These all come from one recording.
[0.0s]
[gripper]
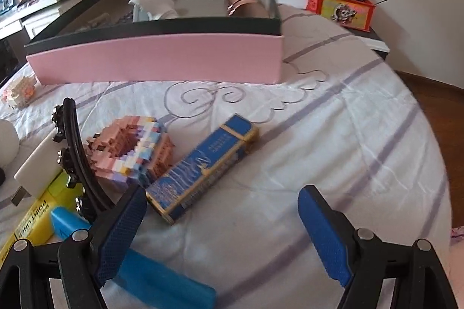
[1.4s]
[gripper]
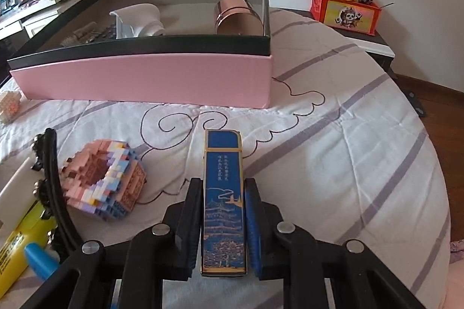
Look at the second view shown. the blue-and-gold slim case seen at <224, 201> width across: 1.8 centimeters
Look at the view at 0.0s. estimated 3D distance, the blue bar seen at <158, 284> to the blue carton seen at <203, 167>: 6.6 centimeters
